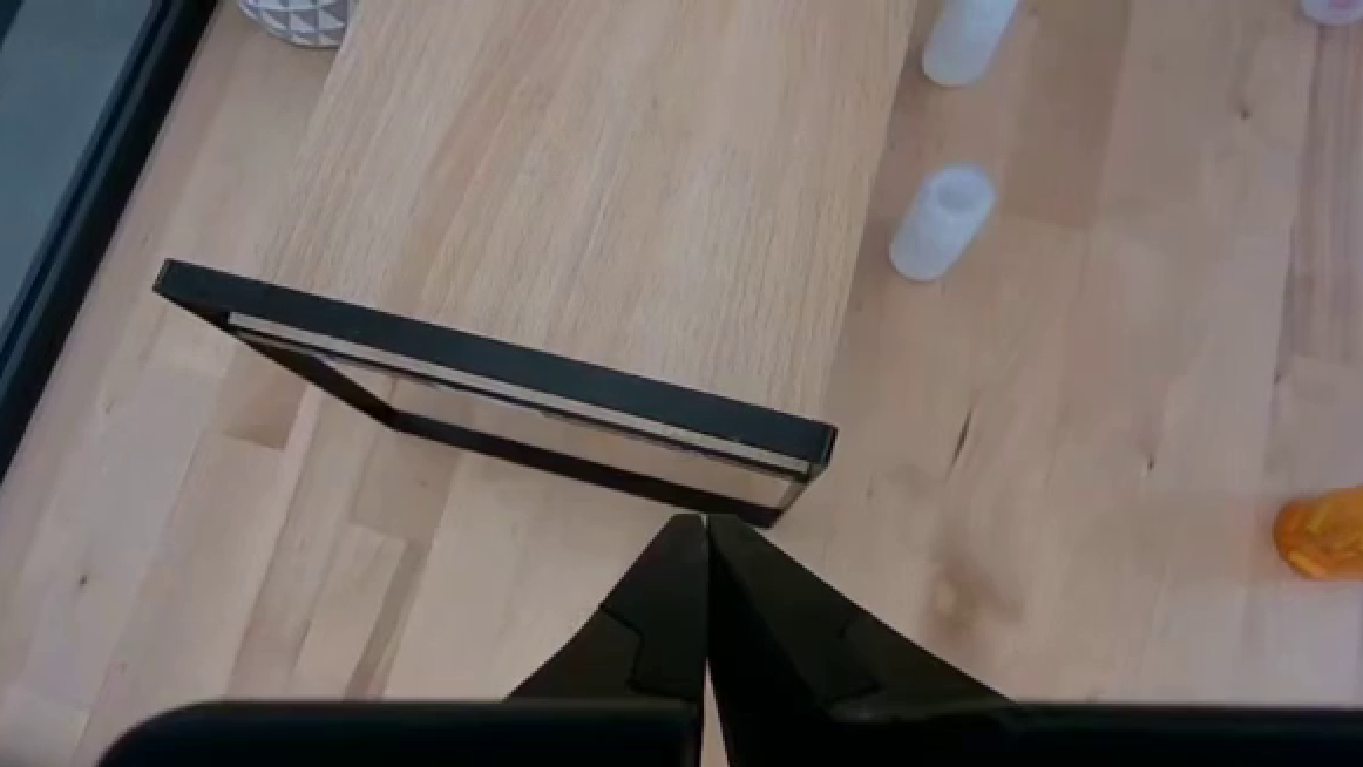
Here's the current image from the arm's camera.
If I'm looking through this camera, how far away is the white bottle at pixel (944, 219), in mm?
336 millimetres, roughly.
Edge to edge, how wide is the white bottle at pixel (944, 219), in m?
I'd estimate 0.031 metres.
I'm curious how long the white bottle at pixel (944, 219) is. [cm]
I'd say 6.3 centimetres.
